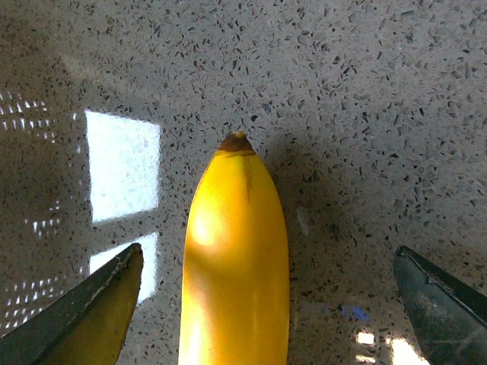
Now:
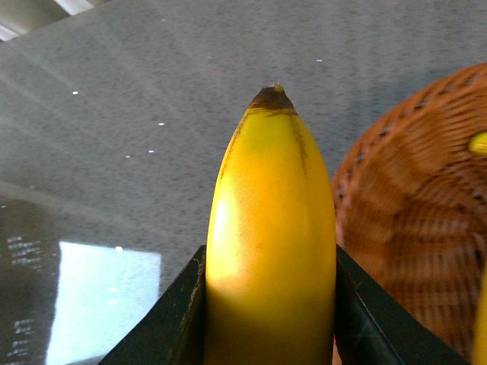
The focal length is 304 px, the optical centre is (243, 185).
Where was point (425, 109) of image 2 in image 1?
out of view
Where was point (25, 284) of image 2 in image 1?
[44, 171]
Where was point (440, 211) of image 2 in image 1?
out of view
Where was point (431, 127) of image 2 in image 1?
out of view
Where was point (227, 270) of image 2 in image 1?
moved
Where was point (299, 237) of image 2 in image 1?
moved
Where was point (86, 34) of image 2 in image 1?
out of view
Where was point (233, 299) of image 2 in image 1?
moved
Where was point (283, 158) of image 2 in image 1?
moved
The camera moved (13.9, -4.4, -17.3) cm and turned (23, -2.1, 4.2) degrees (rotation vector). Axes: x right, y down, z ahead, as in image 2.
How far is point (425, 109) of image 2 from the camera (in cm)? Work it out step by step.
Match in image 1: out of view, so can't triangulate
Estimated depth ≈ 17.1 cm
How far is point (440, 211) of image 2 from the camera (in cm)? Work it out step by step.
Match in image 1: out of view, so can't triangulate
Estimated depth ≈ 19.9 cm
